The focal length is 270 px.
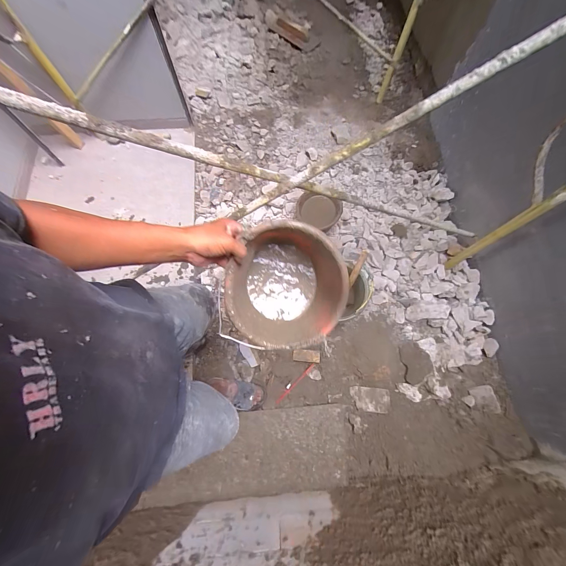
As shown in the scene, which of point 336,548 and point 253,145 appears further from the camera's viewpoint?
point 253,145

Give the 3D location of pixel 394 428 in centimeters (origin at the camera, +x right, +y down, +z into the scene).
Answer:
(51.8, 67.1, 126.5)

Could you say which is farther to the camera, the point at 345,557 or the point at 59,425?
the point at 345,557

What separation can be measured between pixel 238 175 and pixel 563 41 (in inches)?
64.34

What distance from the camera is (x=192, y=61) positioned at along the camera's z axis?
220.1 centimetres

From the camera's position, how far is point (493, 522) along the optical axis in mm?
833

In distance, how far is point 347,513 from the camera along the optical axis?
36.56 inches

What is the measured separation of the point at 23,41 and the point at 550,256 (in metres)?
2.548

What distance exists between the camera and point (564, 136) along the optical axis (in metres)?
0.989

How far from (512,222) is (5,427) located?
4.712ft

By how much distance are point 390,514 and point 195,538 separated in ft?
2.090

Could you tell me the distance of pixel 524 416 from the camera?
1254mm

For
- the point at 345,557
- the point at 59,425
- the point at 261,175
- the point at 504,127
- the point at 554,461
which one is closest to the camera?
the point at 59,425

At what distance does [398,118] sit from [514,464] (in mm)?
1521

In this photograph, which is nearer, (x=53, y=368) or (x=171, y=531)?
(x=53, y=368)

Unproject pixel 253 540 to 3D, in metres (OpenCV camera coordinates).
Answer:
(-0.091, 0.788, 0.838)

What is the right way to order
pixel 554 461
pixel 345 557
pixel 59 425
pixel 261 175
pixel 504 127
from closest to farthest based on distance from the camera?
pixel 59 425
pixel 261 175
pixel 345 557
pixel 554 461
pixel 504 127

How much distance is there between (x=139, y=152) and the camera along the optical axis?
172.4 cm

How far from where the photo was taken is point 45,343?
220 mm

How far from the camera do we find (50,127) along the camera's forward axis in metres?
1.667

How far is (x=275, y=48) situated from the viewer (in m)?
2.157

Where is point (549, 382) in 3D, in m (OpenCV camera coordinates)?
(1.088, 0.404, 1.115)

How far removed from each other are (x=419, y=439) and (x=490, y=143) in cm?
166.4
